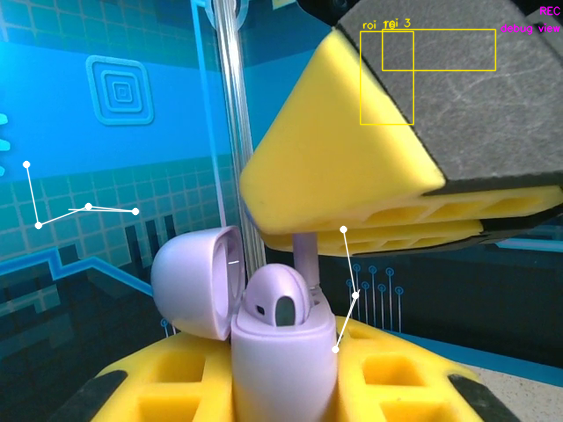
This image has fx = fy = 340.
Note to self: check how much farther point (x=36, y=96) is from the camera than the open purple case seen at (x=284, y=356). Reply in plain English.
446 mm more distance.
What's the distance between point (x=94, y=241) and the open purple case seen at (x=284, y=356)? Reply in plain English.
That's roughly 607 mm.
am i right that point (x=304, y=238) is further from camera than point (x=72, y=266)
No
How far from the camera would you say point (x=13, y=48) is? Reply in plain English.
I'd estimate 479 mm.
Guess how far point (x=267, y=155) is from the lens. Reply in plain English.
Close to 70 mm.
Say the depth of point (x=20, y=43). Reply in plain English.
The camera is 485 mm from point (x=20, y=43).
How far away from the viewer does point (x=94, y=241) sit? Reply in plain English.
The depth is 574 mm.
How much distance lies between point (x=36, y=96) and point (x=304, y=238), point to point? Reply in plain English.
Best guess: 590 mm.
